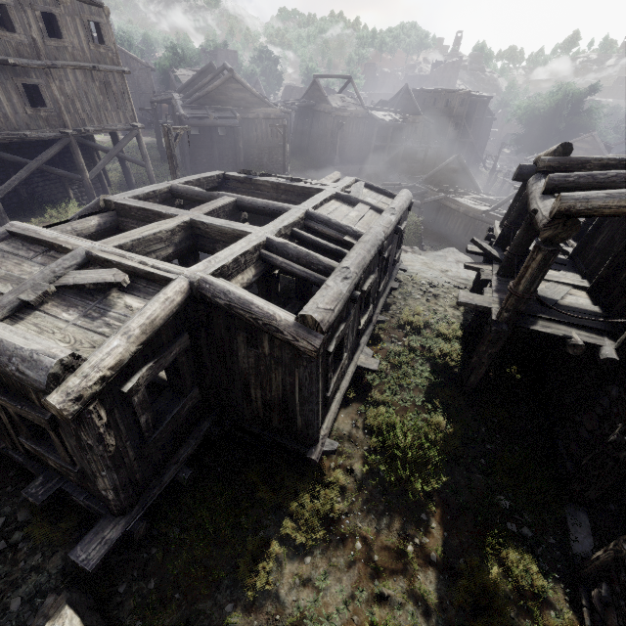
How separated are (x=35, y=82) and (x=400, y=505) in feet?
73.6

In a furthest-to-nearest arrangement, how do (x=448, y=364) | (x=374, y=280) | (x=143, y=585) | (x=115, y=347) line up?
(x=448, y=364), (x=374, y=280), (x=143, y=585), (x=115, y=347)

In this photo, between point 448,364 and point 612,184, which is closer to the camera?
point 612,184

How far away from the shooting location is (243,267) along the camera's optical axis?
629 centimetres

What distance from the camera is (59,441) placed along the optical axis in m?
4.38

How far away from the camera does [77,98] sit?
16562 mm

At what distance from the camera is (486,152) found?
2945 inches

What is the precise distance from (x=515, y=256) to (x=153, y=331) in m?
8.40

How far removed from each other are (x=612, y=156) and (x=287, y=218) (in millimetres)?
8426

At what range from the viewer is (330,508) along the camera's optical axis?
5.85m

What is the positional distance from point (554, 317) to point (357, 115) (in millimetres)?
39518

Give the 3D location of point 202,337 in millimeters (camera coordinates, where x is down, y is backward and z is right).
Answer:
(458, -5750, -2021)

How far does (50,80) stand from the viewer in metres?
15.3

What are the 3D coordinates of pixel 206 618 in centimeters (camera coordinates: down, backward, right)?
(443, -454, -154)

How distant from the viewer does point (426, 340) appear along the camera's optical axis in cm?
991

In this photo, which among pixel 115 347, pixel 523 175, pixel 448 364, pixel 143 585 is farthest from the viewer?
pixel 523 175

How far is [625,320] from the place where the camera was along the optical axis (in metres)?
5.89

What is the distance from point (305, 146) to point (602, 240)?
4039 centimetres

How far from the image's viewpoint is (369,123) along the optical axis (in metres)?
39.5

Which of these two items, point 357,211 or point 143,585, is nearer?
point 143,585

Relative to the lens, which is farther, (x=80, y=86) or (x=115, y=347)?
(x=80, y=86)

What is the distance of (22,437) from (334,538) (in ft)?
17.7

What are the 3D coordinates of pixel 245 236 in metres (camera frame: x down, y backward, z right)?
(-1.75, -7.14, -1.53)
